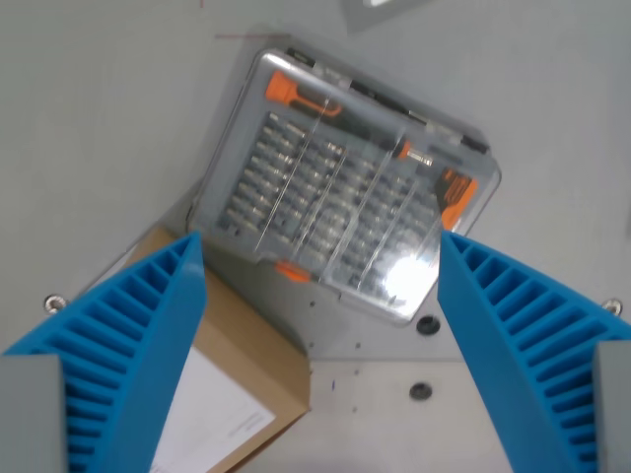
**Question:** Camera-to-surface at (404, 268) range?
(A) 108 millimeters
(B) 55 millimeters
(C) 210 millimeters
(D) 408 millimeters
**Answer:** D

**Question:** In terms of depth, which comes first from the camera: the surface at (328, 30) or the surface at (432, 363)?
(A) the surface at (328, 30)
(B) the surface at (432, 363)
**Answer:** A

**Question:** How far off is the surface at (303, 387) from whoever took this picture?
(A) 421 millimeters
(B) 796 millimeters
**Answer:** A

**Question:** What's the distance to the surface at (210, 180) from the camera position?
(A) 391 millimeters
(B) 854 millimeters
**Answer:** A

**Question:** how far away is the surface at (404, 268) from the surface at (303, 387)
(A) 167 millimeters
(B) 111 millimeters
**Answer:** B

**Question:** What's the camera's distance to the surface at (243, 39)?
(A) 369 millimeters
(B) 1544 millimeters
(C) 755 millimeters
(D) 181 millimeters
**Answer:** A

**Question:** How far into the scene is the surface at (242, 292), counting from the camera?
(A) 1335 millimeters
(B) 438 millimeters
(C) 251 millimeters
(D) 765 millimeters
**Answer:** B

